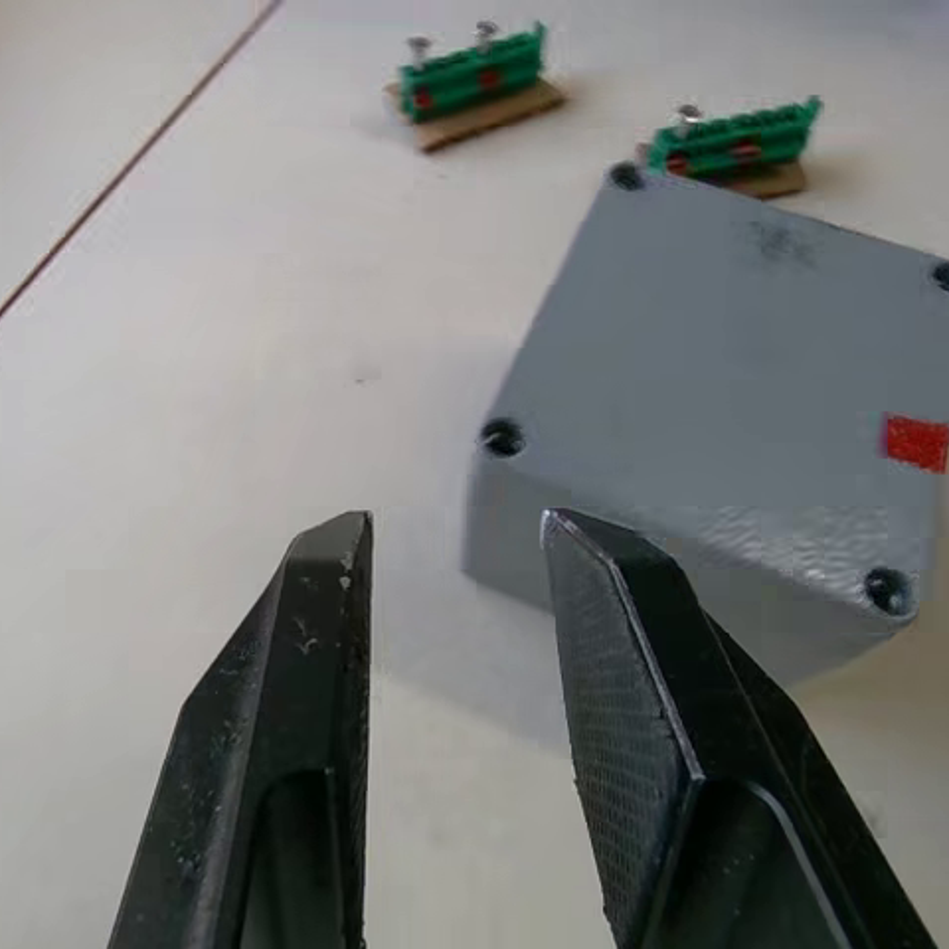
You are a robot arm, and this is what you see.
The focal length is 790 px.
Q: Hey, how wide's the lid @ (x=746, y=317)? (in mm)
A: 72 mm
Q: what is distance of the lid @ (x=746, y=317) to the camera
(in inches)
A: 5.6 in
